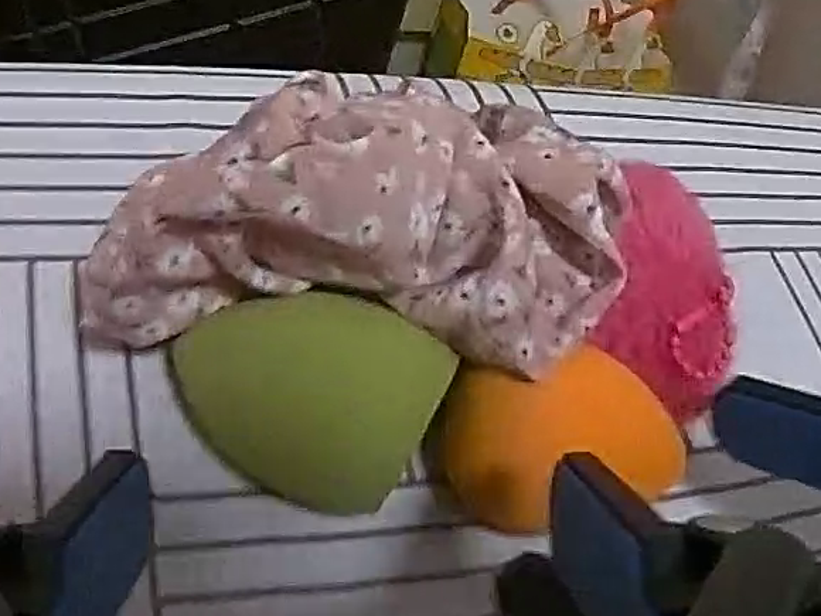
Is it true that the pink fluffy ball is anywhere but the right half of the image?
no
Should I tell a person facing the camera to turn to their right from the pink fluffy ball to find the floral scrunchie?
yes
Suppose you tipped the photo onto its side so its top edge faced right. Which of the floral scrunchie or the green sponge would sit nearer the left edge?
the green sponge
